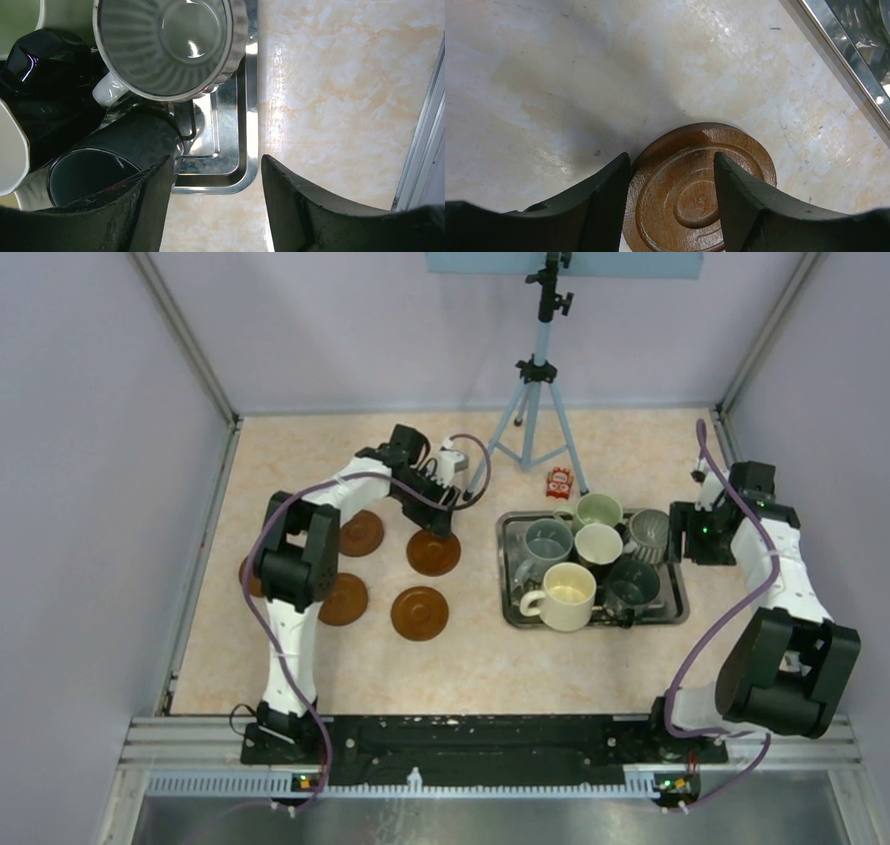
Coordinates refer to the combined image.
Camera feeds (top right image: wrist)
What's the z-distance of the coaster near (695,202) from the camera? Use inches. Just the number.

6.6

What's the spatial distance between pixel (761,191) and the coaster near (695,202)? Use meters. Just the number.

0.083

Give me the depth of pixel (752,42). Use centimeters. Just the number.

15.0

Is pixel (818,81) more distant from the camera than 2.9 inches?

Yes.

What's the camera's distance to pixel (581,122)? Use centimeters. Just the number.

14.0

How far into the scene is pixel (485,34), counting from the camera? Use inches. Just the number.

4.6

